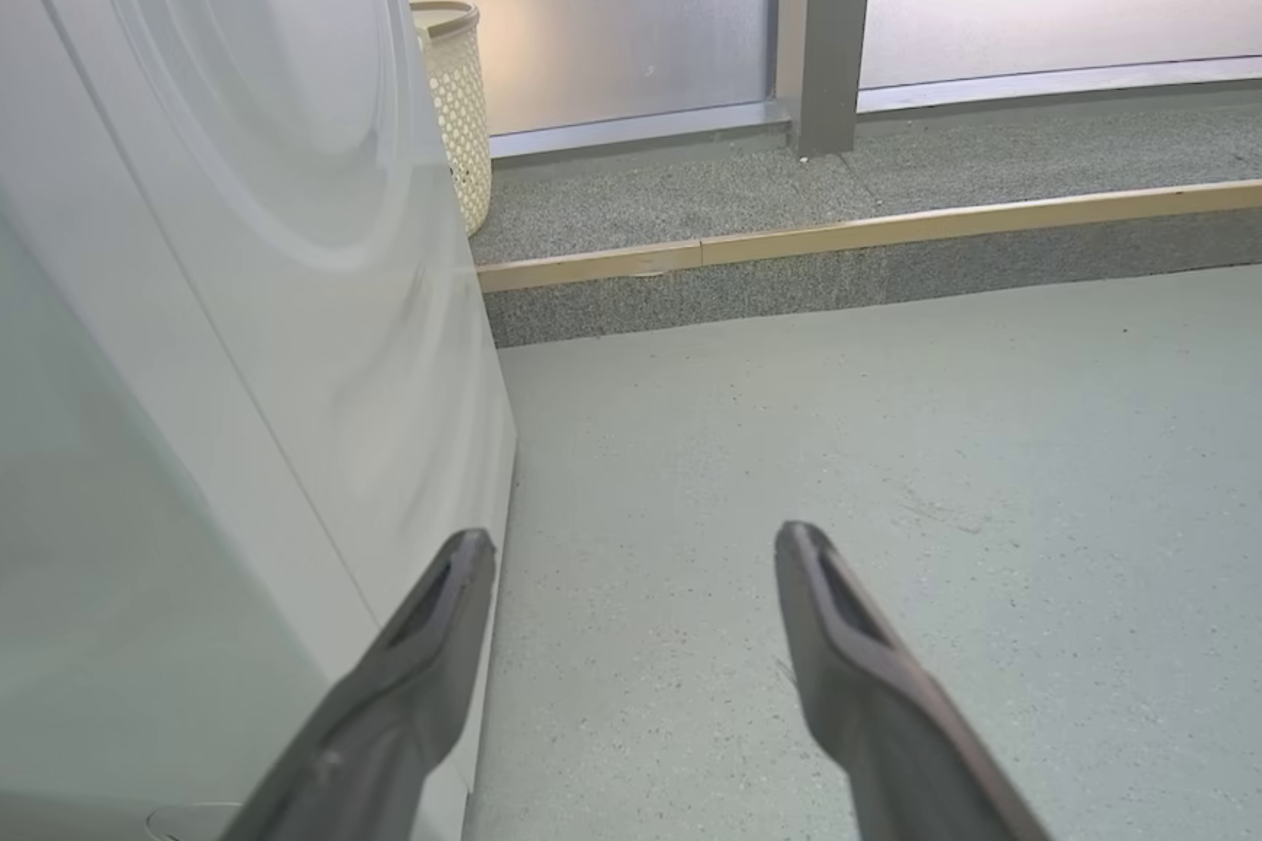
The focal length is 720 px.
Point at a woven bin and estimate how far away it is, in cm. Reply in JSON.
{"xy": [446, 18], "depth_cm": 78.5}
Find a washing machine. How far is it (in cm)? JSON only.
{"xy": [111, 429], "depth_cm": 21.6}
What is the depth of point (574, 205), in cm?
102.7
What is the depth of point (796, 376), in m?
0.885
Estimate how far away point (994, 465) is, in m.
0.738
